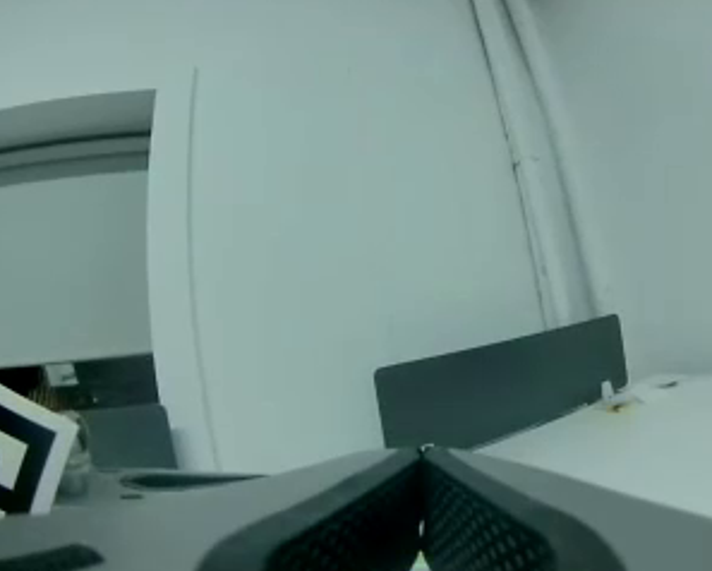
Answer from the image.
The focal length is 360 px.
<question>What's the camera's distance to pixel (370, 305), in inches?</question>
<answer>36.7</answer>
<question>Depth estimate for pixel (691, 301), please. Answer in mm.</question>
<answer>830</answer>
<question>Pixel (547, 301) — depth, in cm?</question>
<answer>101.5</answer>
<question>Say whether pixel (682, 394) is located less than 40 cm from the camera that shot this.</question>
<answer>Nope</answer>
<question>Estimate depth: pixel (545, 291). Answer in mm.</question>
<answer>1023</answer>
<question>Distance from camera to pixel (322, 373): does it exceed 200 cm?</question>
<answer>Nope</answer>
